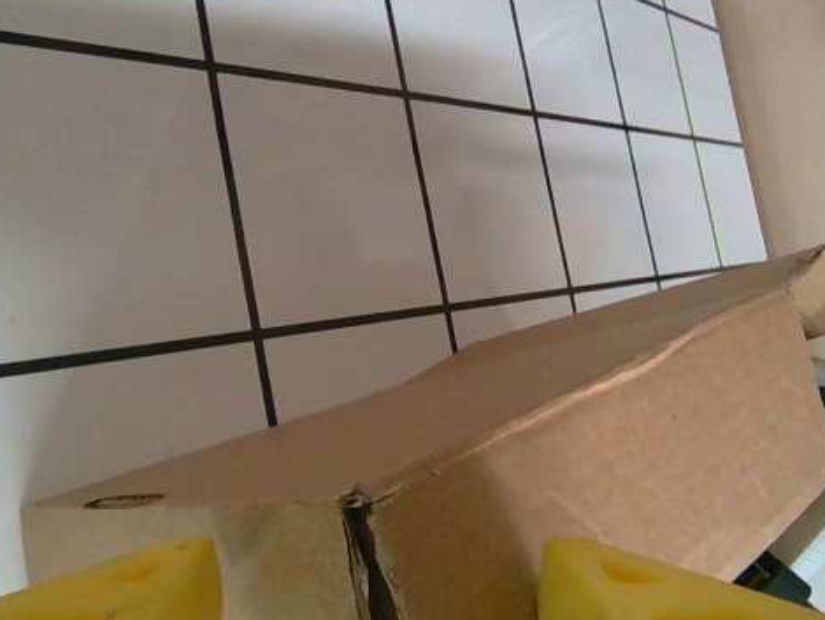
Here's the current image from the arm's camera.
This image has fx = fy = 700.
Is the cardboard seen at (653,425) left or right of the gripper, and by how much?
Right by 5.1 cm
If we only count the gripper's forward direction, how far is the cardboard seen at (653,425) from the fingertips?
3.6 cm
